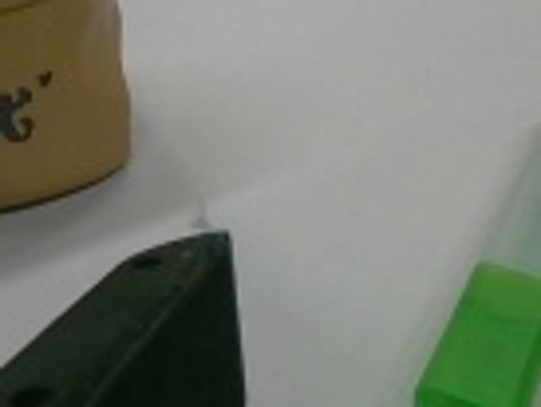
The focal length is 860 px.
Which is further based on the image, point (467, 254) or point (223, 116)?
point (223, 116)

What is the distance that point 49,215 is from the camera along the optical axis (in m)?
0.242

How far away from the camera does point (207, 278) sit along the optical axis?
0.089 metres

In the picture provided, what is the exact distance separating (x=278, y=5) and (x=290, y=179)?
9.7 centimetres

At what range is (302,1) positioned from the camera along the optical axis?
324 mm

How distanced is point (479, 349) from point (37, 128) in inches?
4.70

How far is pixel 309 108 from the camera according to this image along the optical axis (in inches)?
10.80

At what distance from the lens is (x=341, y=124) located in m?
0.268

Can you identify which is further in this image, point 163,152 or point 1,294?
point 163,152

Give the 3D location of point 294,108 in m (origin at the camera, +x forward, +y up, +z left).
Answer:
(0.275, 0.029, -0.008)

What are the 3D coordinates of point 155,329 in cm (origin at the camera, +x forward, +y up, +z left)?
(8.0, -1.1, 0.9)

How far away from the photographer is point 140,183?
251mm

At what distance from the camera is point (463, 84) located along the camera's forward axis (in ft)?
0.926

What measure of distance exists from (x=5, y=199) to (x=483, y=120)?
13.6cm

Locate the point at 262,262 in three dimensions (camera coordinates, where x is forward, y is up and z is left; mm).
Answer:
(226, -15, 1)

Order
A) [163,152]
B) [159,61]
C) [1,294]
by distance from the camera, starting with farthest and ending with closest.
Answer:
[159,61] → [163,152] → [1,294]

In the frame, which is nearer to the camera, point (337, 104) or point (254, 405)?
point (254, 405)

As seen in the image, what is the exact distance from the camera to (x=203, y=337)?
0.289 ft

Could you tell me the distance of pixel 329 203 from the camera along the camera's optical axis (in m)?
0.241

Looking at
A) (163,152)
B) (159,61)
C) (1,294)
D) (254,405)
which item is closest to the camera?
(254,405)

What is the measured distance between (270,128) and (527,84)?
0.088 meters

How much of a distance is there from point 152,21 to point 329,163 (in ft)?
0.314

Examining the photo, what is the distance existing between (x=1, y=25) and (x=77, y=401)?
0.155 m
